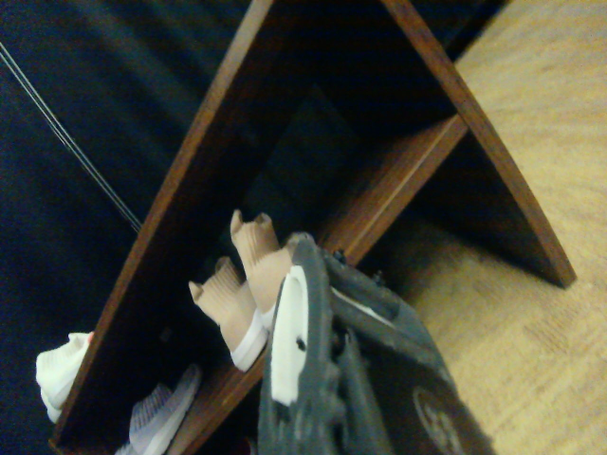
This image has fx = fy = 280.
Where along the depth axis is the surface at [442, 343], counting from the camera? No need to be exact.
0.22 m
Does the surface at [88, 427] or the surface at [448, 219] sit farther from the camera?
the surface at [88, 427]
what is distance of the surface at [417, 63] to the camera
No need to be exact.
0.16 m
Please compute the straight-line distance between the surface at [417, 63] and the surface at [88, 427]. No need to be exact.
0.51 m
